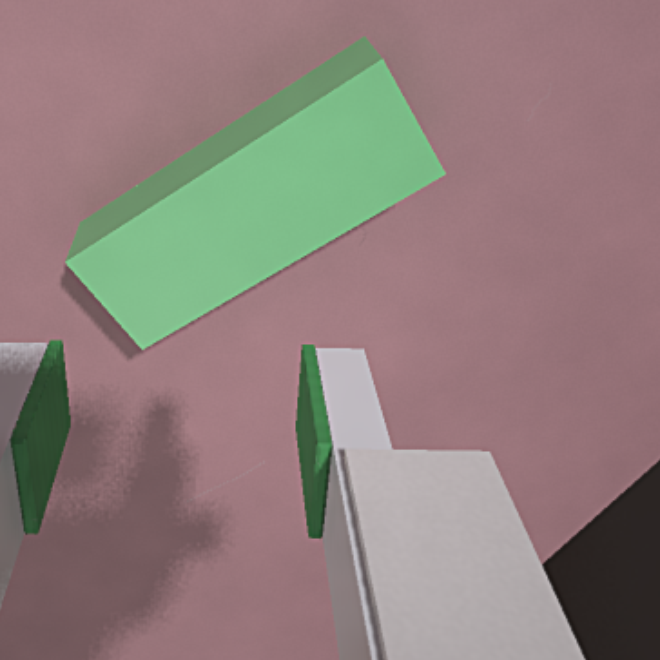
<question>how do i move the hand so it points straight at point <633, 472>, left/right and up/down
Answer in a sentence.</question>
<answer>The in-plane displacement between the gripper axis and point <633, 472> amounts to 16 cm right and 13 cm down.</answer>
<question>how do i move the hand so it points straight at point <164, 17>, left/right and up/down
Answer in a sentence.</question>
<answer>The in-plane displacement between the gripper axis and point <164, 17> amounts to 1 cm left and 4 cm up.</answer>
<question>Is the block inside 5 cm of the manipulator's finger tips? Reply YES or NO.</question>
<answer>NO</answer>
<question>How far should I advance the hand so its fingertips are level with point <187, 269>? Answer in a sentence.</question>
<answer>Measured along the approach axis, the fingertips are short of point <187, 269> by 9 cm.</answer>
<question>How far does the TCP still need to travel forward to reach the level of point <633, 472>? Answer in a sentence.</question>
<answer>The forward offset of point <633, 472> from the gripper's fingertips along the approach axis is 12 cm.</answer>
